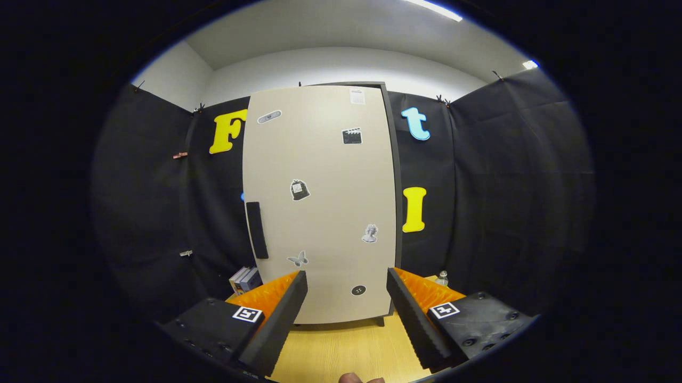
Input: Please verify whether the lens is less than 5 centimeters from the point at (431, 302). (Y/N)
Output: N
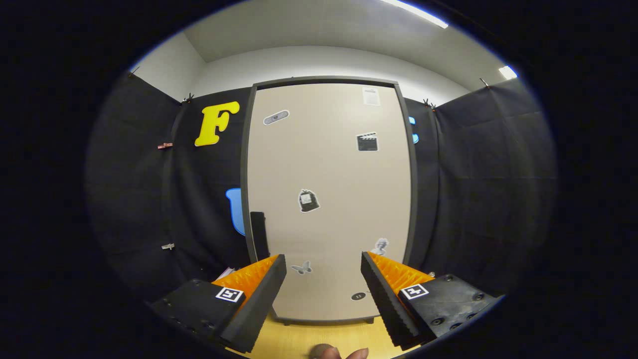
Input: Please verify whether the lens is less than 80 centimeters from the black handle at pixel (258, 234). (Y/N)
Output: Y
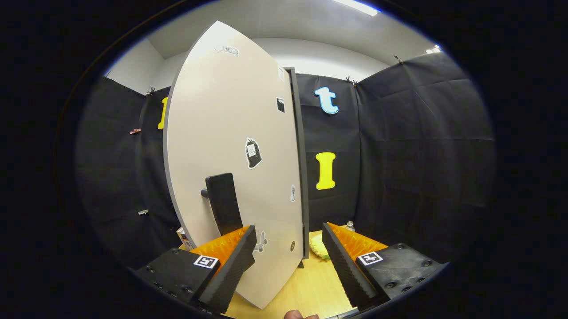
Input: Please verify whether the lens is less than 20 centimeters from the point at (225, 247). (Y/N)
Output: Y
